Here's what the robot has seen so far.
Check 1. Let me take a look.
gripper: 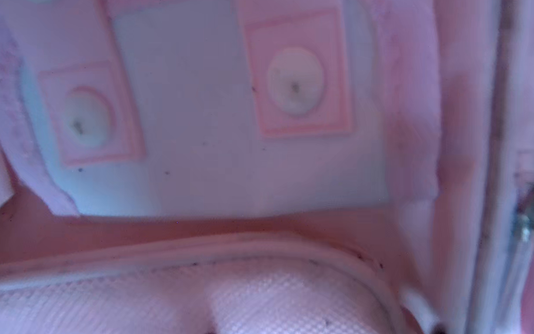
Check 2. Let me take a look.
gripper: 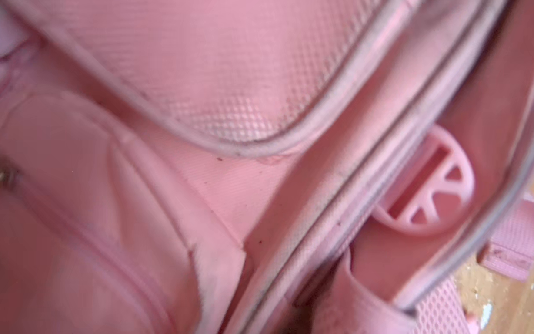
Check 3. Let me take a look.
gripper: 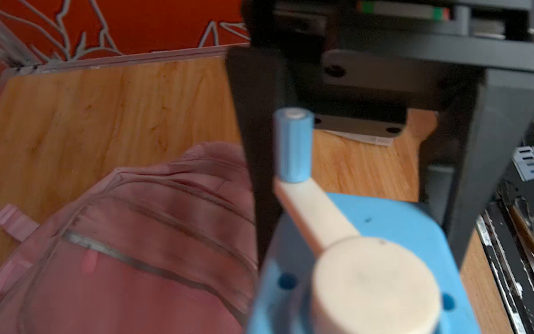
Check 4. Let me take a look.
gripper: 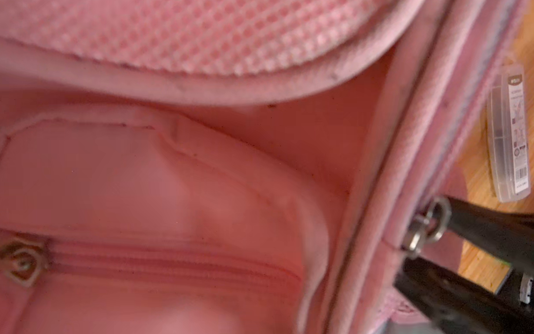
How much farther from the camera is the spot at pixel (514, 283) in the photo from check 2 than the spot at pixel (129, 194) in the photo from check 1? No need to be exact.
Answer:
57 mm
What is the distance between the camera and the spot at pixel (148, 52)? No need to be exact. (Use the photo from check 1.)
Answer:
80 mm
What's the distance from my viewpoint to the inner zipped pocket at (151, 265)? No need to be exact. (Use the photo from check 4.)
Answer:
98 mm
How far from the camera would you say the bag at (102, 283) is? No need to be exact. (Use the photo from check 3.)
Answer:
299 mm
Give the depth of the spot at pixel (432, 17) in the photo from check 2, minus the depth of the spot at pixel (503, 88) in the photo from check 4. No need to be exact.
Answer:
-192 mm
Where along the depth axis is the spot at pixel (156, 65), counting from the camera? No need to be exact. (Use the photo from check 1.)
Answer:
80 mm
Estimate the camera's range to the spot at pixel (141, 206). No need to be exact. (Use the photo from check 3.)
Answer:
302 mm
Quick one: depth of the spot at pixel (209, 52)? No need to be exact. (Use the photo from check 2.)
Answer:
77 mm
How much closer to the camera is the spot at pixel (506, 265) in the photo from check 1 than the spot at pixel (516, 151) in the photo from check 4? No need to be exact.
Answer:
190 mm
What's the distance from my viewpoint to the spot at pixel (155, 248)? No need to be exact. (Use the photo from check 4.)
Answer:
96 mm
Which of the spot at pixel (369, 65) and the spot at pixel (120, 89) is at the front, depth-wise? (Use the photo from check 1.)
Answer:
the spot at pixel (369, 65)
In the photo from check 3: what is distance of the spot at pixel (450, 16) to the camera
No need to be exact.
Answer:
91 mm
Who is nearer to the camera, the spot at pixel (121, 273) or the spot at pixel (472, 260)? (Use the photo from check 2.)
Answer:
the spot at pixel (121, 273)
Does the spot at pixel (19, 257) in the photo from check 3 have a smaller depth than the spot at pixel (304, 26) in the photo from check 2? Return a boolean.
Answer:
false
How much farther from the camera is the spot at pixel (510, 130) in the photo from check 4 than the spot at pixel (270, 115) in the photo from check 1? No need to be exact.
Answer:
178 mm
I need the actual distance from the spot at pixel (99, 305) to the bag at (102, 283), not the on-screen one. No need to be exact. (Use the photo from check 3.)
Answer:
17 mm
